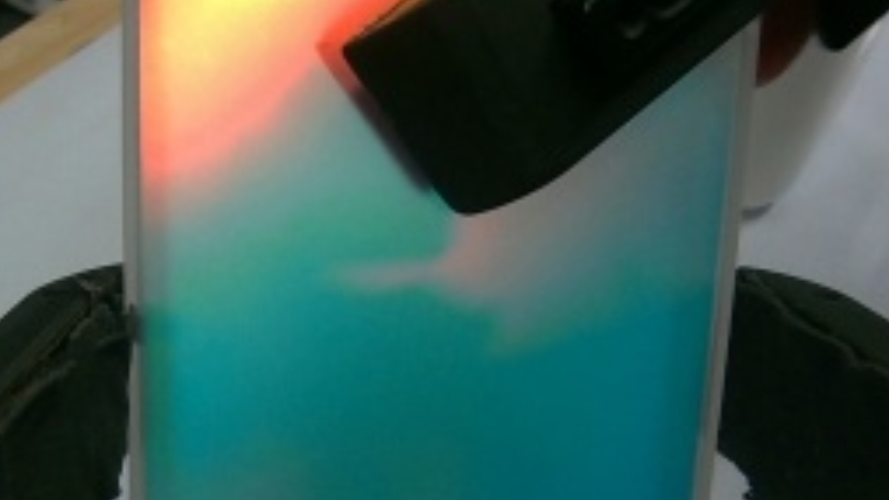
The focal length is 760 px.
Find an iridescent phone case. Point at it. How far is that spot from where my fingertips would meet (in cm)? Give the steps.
Where the fingertips would meet: at (421, 338), depth ≈ 11.4 cm
Iridescent phone case: at (425, 382), depth ≈ 8.9 cm
Forward = object depth − fingertip depth = 8.9 − 11.4 = -2.5 cm
Right of the fingertips ≈ -0.2 cm
Down from the fingertips ≈ 0.4 cm
Straight-line distance = √(forward² + right² + down²) = √((-2.5)² + (-0.2)² + 0.4²) = 2.5 cm
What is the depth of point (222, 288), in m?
0.088
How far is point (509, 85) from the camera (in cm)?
7.8
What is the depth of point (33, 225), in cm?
34.8
